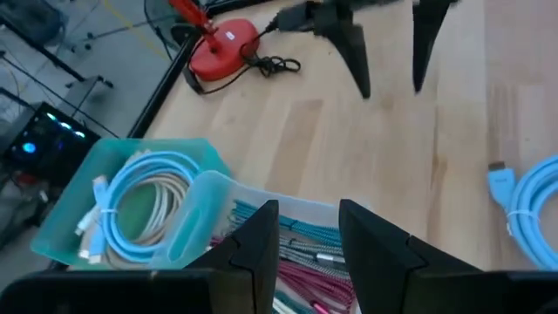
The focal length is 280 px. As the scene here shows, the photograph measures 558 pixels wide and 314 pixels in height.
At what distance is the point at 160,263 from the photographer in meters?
0.29

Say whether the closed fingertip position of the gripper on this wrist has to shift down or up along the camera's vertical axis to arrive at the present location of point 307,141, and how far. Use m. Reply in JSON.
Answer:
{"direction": "up", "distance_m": 0.043}

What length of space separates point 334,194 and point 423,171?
9.6cm

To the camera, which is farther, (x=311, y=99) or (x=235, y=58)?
(x=235, y=58)

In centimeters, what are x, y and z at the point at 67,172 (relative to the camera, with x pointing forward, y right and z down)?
(221.2, -169.3, 9.8)

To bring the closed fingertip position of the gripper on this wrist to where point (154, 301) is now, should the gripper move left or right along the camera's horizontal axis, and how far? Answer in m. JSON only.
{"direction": "left", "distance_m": 0.026}

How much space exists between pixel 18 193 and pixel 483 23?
3265mm

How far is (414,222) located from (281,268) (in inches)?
5.39

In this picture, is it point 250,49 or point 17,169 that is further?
point 17,169

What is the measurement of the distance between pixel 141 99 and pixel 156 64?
1.536ft

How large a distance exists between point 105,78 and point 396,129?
3.58m

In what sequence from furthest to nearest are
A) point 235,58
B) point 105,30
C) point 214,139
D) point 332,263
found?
point 105,30 > point 235,58 > point 214,139 > point 332,263

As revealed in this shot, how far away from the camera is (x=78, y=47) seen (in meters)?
4.01

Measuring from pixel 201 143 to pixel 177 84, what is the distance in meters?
0.30

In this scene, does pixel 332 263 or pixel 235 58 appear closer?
pixel 332 263

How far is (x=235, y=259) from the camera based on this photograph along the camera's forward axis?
0.06 m

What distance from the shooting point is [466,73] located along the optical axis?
329mm

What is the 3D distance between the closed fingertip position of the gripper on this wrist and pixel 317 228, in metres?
0.19

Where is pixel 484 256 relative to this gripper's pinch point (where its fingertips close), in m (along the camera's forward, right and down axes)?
(0.125, 0.160, 0.062)

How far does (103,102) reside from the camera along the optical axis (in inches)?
111.57

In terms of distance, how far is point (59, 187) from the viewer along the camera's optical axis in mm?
2272

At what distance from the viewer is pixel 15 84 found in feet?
9.15

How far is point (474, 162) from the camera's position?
0.28m

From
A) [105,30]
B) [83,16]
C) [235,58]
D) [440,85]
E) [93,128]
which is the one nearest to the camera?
[440,85]

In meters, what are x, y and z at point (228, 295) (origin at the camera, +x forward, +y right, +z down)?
(0.043, -0.008, 0.021)

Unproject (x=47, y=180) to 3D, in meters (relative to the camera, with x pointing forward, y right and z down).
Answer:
(2.188, -1.833, 0.165)

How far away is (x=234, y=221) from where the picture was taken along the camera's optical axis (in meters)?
0.34
